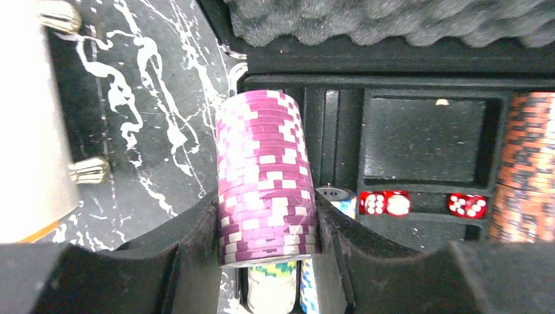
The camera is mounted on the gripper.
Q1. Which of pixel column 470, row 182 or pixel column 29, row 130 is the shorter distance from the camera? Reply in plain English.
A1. The nearer one is pixel column 29, row 130.

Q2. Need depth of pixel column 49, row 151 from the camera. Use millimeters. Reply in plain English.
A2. Roughly 171 millimetres.

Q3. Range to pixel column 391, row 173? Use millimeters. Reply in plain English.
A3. Looks like 233 millimetres.

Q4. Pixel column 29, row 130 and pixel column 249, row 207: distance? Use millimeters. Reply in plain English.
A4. Around 136 millimetres.

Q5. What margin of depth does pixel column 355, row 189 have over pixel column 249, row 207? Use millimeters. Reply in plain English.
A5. The gap is 111 millimetres.

